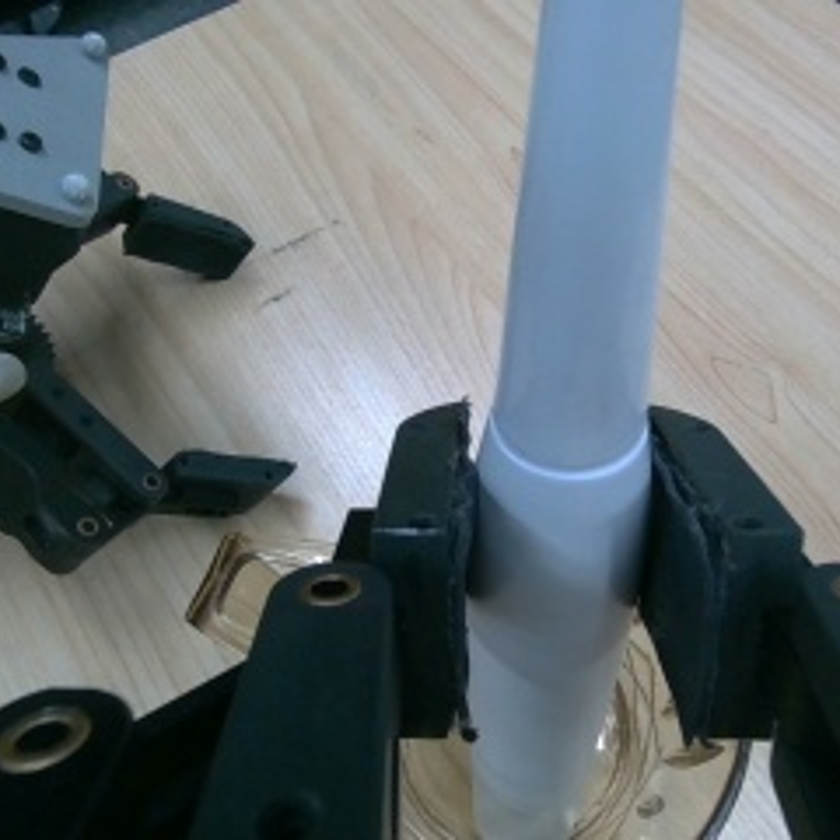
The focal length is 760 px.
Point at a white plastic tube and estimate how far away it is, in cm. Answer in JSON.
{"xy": [586, 264], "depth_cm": 7.4}
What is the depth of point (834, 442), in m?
0.258
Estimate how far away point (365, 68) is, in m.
0.343
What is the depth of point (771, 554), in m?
0.074
